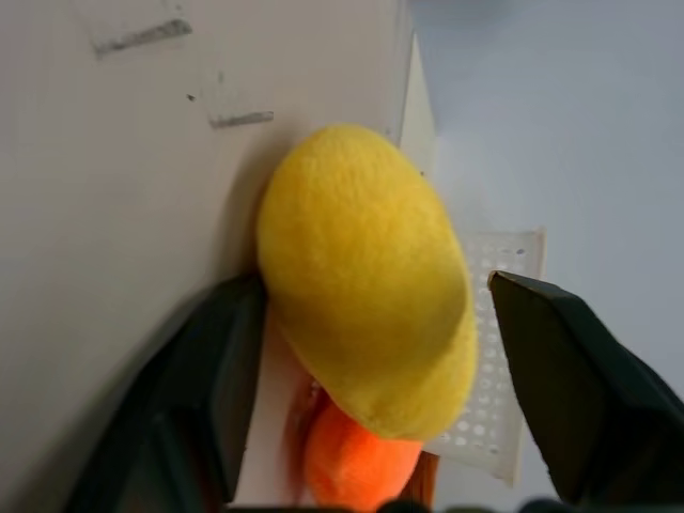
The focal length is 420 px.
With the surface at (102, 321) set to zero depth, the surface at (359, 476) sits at eight centimetres.
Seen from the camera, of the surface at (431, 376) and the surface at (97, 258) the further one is the surface at (431, 376).
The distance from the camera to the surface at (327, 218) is nine centimetres.
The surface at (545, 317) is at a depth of eight centimetres.
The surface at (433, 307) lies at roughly ten centimetres from the camera.
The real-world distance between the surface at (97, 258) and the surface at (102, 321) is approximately one centimetre.
